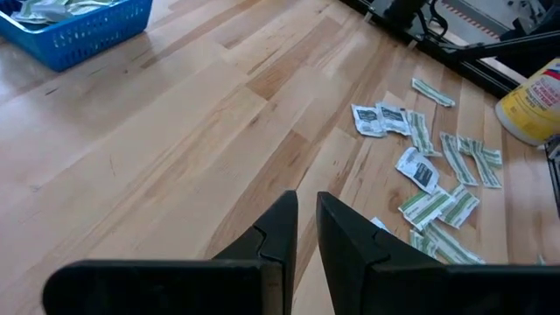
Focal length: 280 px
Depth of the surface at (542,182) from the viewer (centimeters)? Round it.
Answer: 46 centimeters
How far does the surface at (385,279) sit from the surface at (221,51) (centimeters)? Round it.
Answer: 39 centimeters
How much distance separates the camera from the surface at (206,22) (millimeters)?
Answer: 413 millimeters
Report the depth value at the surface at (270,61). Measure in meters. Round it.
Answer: 0.41 meters
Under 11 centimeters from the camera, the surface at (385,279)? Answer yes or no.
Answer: Yes
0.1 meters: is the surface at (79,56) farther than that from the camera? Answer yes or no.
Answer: Yes
